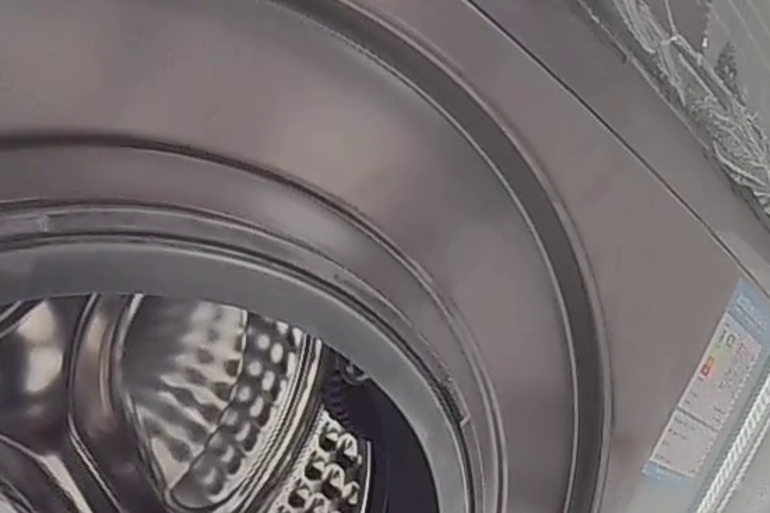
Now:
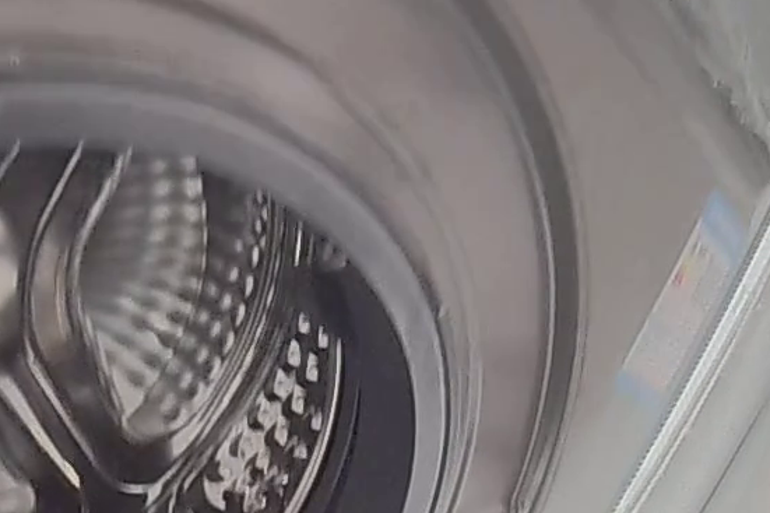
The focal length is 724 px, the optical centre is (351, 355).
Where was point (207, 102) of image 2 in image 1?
[228, 248]
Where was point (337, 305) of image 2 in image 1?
[365, 410]
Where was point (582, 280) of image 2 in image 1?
[603, 381]
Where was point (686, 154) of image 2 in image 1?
[708, 251]
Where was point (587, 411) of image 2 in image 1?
[612, 503]
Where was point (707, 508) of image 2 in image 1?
out of view
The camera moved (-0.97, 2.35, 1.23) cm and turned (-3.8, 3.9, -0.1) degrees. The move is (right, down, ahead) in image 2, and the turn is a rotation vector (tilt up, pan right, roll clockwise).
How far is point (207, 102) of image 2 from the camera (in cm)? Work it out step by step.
Same point in image 1: (228, 248)
Lens distortion: too large to triangulate
Estimated depth ≈ 18.4 cm
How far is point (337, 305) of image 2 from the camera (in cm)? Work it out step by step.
Same point in image 1: (365, 410)
Lens distortion: small
Corrected for the turn = (365, 410) rotated by (3.8, -3.9, 0.1) degrees = (316, 362)
Parallax in y = 362 - 305 = 57 px
Pixels from centre = 362 - 355 = 7 px
Depth = (focal length * move down - pixels from centre * move ahead) / parallax = (724 * 2.35 - 7 * 1.23) / 57 = (1701.4 - 8.61) / 57 = 1692.79 / 57 = 29.7 cm
